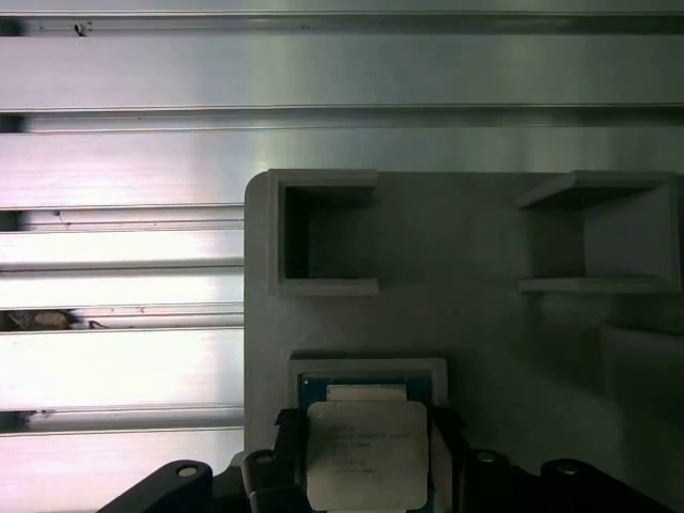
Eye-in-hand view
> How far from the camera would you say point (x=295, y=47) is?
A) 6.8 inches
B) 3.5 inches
A)
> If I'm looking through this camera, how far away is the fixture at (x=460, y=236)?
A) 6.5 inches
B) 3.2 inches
A)
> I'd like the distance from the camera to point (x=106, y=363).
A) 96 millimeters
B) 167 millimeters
B)
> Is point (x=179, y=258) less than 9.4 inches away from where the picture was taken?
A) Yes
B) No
A)
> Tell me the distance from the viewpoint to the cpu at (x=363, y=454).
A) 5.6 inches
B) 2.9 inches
A)
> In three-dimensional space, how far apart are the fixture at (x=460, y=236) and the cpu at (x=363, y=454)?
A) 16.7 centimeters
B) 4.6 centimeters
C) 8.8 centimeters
C)
